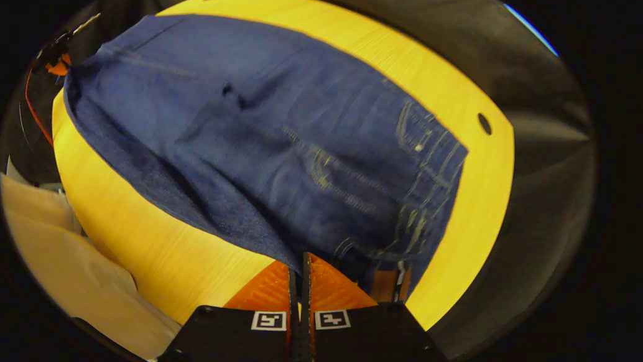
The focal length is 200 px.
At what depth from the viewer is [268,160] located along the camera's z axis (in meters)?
0.202

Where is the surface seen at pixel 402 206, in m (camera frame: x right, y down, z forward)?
(0.099, 0.035, 0.228)

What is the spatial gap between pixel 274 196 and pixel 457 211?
269mm

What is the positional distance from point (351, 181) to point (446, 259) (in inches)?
8.54

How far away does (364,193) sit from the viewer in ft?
0.726

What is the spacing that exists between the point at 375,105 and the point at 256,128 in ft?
0.527

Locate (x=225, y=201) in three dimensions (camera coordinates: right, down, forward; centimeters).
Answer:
(-9.5, 2.5, 18.2)

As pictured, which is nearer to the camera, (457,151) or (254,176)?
(254,176)

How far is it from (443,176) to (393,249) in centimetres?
14.1

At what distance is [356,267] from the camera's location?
0.632 feet

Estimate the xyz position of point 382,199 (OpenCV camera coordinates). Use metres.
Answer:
(0.072, 0.025, 0.224)

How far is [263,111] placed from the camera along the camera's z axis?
0.704 ft

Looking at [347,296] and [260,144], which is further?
[260,144]

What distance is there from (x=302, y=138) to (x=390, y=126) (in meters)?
0.120

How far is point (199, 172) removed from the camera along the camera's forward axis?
0.185 meters

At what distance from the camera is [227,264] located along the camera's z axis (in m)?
0.189

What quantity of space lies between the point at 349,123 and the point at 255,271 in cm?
22.6

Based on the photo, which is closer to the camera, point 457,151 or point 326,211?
point 326,211

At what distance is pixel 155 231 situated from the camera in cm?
17.6

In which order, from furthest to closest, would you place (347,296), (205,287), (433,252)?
(433,252)
(205,287)
(347,296)

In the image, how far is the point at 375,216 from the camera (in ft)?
0.712

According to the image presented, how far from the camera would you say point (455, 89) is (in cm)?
29.2

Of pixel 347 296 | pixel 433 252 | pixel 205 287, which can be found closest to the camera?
pixel 347 296
